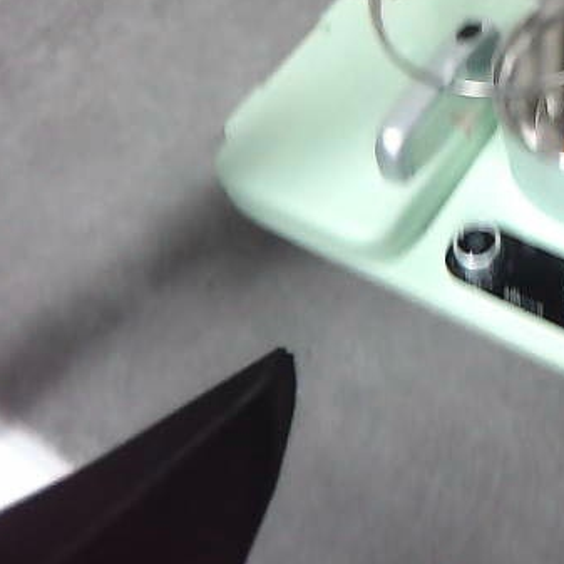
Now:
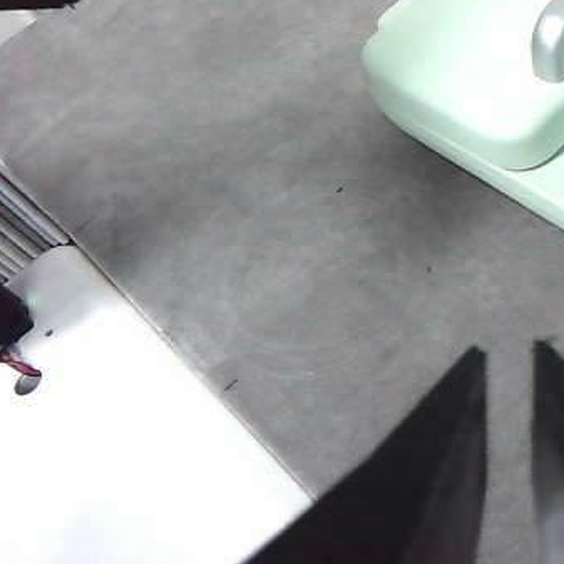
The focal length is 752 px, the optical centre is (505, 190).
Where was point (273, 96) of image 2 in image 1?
[125, 195]
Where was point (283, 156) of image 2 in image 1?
[147, 258]
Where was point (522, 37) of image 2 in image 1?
[366, 140]
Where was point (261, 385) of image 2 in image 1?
hidden
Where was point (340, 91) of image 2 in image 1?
[194, 183]
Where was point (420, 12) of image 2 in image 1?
[267, 117]
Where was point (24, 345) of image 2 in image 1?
out of view
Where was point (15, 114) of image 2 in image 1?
out of view
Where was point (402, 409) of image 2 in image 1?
[305, 492]
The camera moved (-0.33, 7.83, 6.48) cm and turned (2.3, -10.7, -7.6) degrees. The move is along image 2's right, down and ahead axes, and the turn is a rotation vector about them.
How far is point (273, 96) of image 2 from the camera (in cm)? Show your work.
Match in image 1: (125, 195)
Lens distortion: small
Corrected for the turn = (125, 195) rotated by (-2.3, 10.7, 7.6) degrees = (288, 186)
Disparity in y = 186 − 96 = 90 px
Pixels from centre = 186 − 190 = -4 px
Depth = (focal length × move down − pixels from centre × move ahead) / disparity = (752 × 7.83 − (-4) × 6.48) / 90 = (5888.16 − (-25.92)) / 90 = 5914.08 / 90 = 65.7 cm
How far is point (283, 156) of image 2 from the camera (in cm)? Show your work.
Match in image 1: (147, 258)
Lens distortion: small
Corrected for the turn = (147, 258) rotated by (-2.3, 10.7, 7.6) degrees = (299, 247)
Disparity in y = 247 − 156 = 91 px
Pixels from centre = 247 − 190 = 57 px
Depth = (focal length × move down − pixels from centre × move ahead) / disparity = (752 × 7.83 − 57 × 6.48) / 91 = (5888.16 − 369.36) / 91 = 5518.8 / 91 = 60.6 cm
